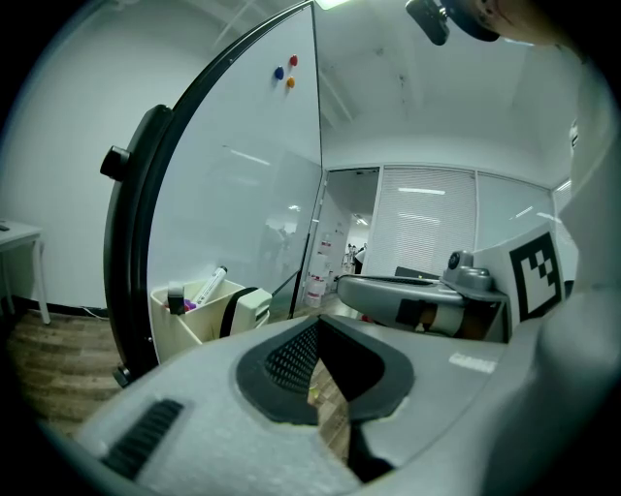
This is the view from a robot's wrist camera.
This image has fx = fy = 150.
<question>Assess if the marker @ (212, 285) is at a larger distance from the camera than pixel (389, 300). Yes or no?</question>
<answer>yes</answer>
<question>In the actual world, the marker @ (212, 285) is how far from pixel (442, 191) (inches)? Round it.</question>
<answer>88 inches</answer>
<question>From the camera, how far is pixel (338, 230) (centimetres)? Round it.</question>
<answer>346 centimetres</answer>
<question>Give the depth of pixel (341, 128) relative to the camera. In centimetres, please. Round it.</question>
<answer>232 centimetres</answer>
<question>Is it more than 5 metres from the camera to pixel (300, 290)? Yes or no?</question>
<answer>no</answer>
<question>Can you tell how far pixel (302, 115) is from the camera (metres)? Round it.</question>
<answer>0.39 metres</answer>
